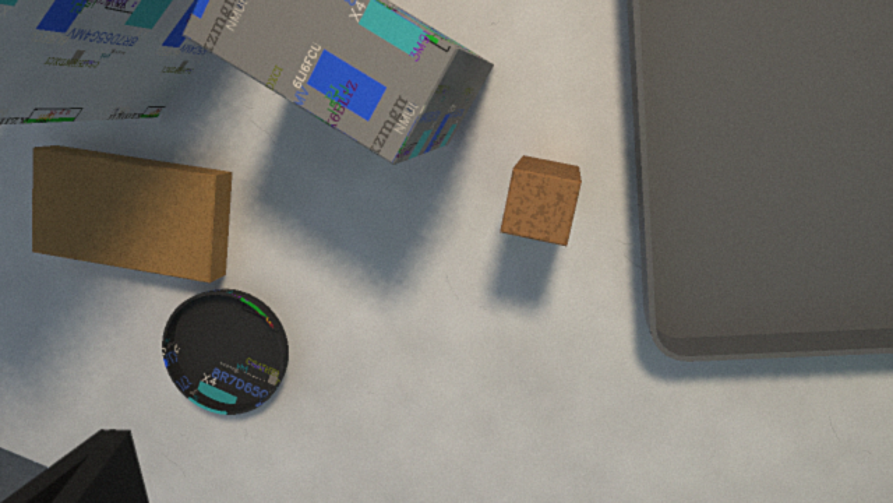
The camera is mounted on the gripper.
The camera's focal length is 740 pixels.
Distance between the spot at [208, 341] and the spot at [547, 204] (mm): 206
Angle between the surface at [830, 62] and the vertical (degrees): 90
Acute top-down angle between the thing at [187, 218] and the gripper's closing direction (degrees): 6
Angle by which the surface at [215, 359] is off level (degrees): 0
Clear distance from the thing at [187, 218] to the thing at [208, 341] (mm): 6
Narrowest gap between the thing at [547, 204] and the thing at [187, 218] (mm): 140
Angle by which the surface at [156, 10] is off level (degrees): 90
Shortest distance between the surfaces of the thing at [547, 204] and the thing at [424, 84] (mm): 33
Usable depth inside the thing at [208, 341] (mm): 8
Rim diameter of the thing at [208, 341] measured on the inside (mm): 63
